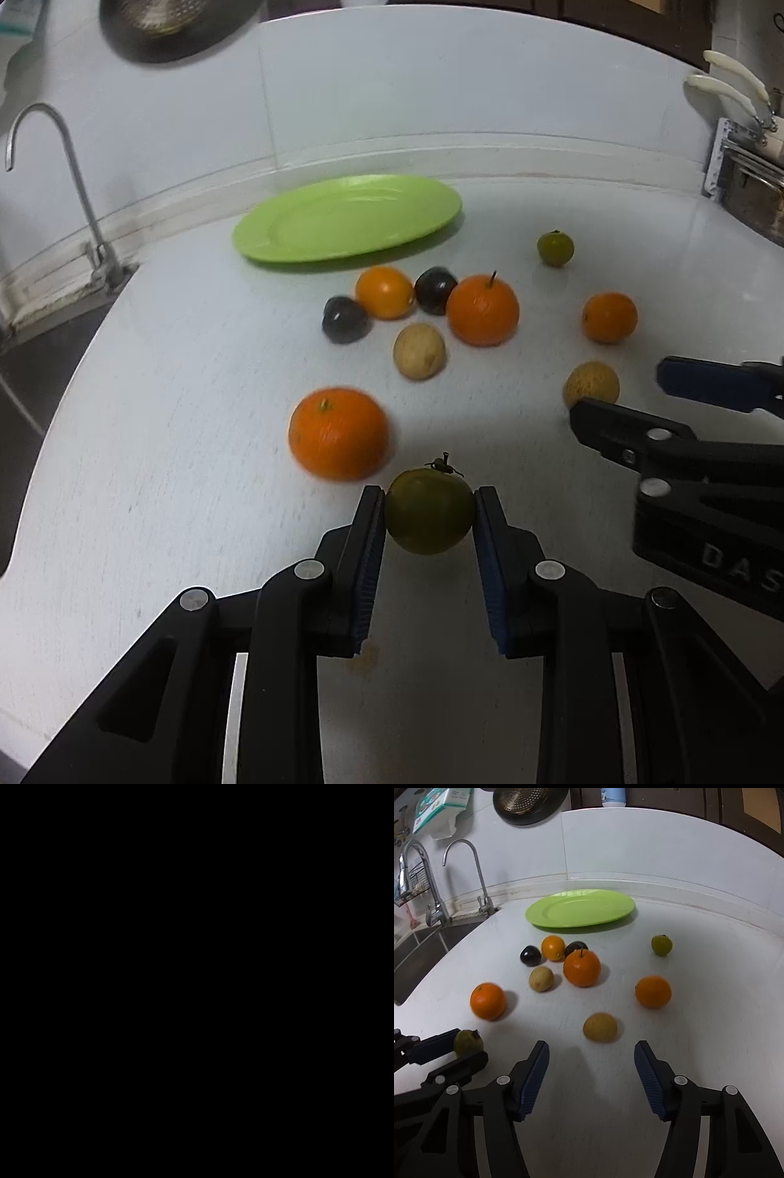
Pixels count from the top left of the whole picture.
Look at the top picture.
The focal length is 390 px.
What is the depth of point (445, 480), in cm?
11.4
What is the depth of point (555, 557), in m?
0.138
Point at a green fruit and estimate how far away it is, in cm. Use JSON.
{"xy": [428, 511], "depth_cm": 10.9}
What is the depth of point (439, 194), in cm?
35.3
